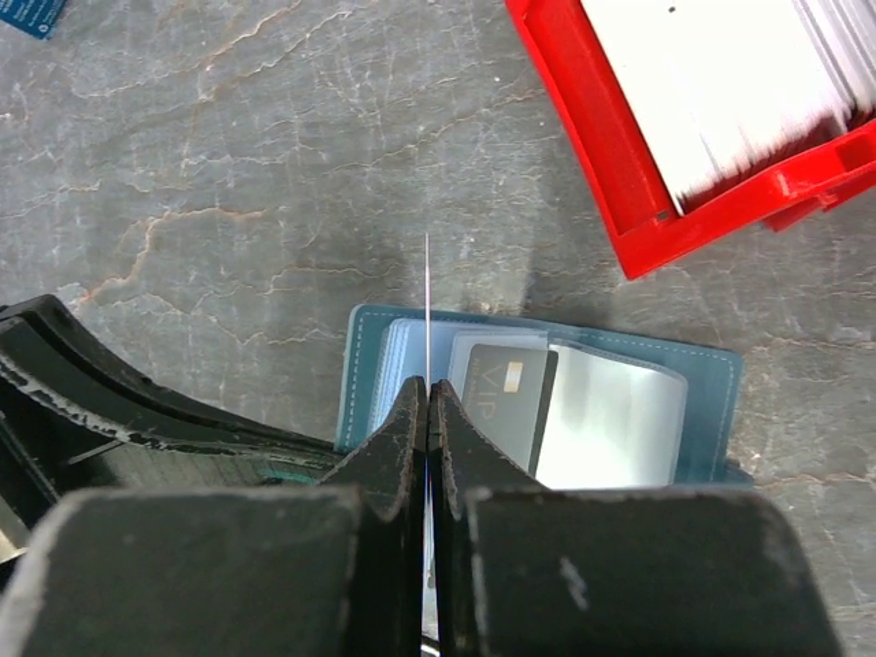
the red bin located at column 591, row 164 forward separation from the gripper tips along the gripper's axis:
3 inches
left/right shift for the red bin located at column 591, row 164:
2 inches to the right
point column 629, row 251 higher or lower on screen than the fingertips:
higher
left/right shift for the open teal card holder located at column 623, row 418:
3 inches to the right
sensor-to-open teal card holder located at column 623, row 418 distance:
8 inches
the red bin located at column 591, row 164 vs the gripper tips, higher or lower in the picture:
higher
